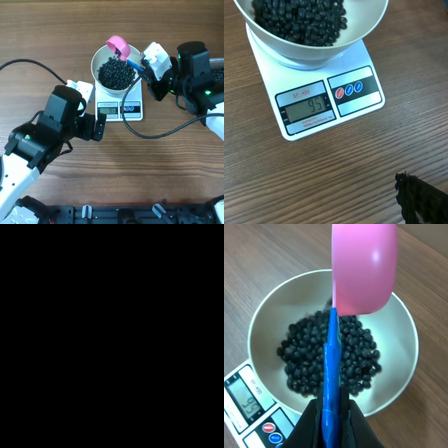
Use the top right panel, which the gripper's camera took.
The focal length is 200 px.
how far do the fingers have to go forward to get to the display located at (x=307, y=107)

16.8 centimeters.

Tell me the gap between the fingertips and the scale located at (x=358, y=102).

19.8 centimeters.

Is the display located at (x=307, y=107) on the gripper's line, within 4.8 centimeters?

Yes.

